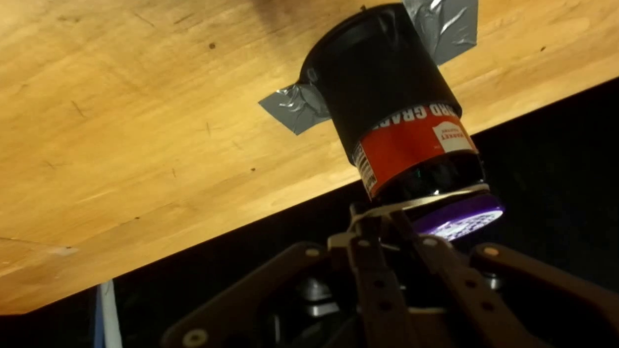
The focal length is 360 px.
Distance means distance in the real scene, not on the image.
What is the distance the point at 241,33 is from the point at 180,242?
0.37 m

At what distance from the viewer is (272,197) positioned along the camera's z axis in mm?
461

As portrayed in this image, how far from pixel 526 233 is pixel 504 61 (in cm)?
53.9

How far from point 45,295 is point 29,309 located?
7.0cm

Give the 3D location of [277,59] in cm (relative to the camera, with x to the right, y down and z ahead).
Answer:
(-2.1, -7.4, 23.6)

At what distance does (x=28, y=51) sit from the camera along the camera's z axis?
0.575ft

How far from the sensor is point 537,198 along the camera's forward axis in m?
0.76

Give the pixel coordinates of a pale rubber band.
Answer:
[435, 197]

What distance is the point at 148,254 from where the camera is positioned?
0.51 m

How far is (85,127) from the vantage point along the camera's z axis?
0.24 metres

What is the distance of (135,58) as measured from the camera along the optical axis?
0.20 meters

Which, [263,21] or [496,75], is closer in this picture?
[263,21]

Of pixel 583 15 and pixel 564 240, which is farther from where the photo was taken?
pixel 564 240

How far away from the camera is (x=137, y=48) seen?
0.19 metres

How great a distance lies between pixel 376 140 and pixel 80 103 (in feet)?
0.58

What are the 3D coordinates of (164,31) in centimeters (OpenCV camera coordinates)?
(-7.6, -7.4, 19.0)

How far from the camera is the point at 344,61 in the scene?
0.23 m

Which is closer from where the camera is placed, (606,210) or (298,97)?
(298,97)
